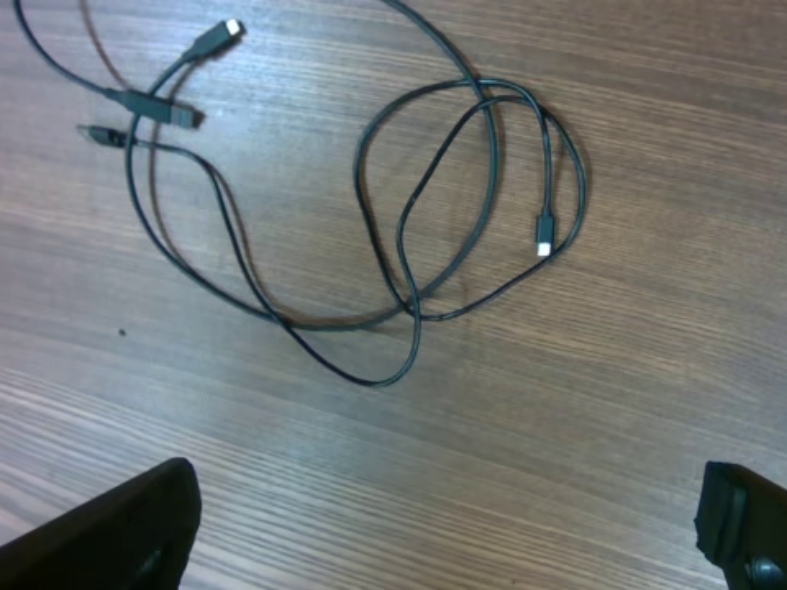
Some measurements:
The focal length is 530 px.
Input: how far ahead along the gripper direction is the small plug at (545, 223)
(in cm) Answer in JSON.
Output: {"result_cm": 21.9}
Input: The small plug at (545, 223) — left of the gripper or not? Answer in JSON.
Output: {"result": false}
